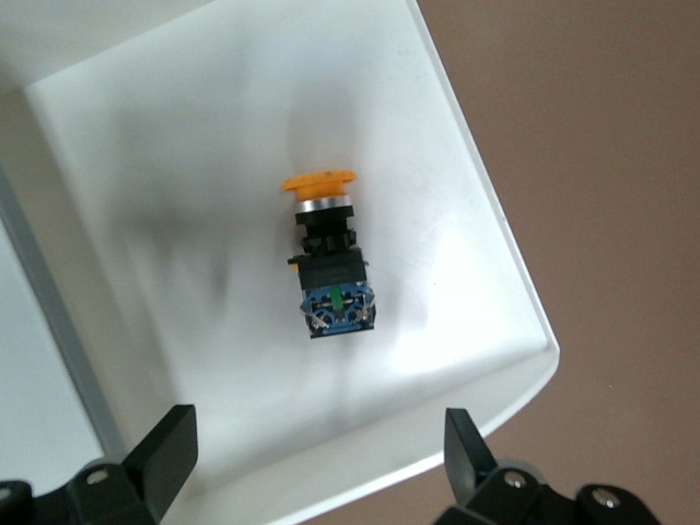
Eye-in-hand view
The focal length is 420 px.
Measured in 3D, the distance from the button at (326, 268) to the drawer floor at (141, 197) is 12 cm.
Measured in 3D, the distance from the spot at pixel (277, 229) to the spot at pixel (394, 61) is 11 cm.
Measured in 3D, the distance from the spot at pixel (140, 485) to the spot at pixel (175, 278) is 15 cm.
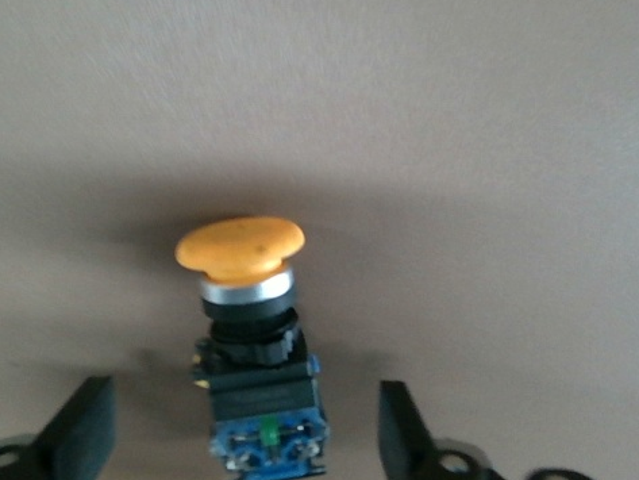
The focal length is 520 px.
Measured in 3D, the distance from the spot at pixel (566, 115) to the button at (249, 350) is 13 cm.
Measured in 3D, the distance from the spot at pixel (88, 325) to the spot at pixel (545, 91) is 18 cm.
Measured in 3D, the distance from the spot at pixel (177, 384) to the spot at pixel (289, 441) is 5 cm.
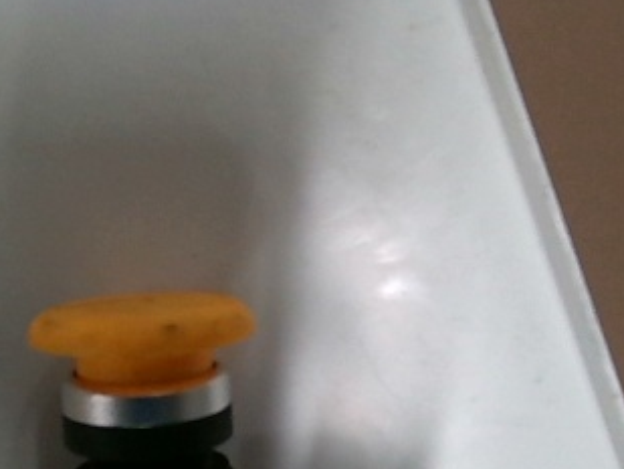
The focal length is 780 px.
Measured in 3D, the distance from the spot at pixel (334, 247) to the spot at pixel (204, 13) is 5 cm.
Measured in 3D, the distance from the spot at pixel (491, 81) to the spot at pixel (243, 411) is 8 cm.
Measured in 3D, the distance from the spot at pixel (166, 395) to the spot at pixel (136, 98) is 6 cm.
